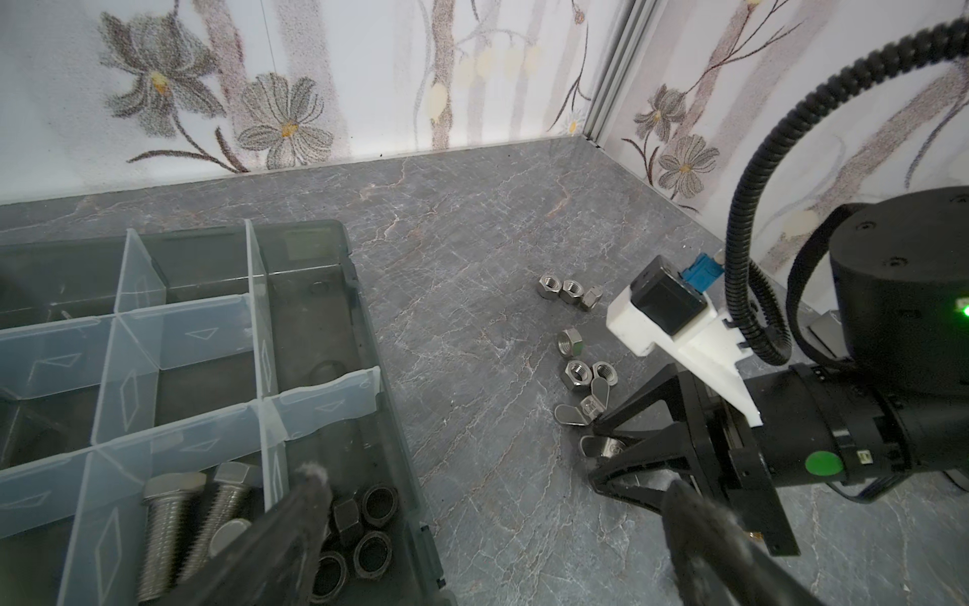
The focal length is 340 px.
Which side of the dark grey organizer box at pixel (x=186, y=364) would you tap to send it toward the middle of the picture, left or right?
Answer: left
If the gripper needs to retreat from the shiny silver nut at pixel (x=577, y=375), does it go right or left from the camera's viewpoint?
Answer: left
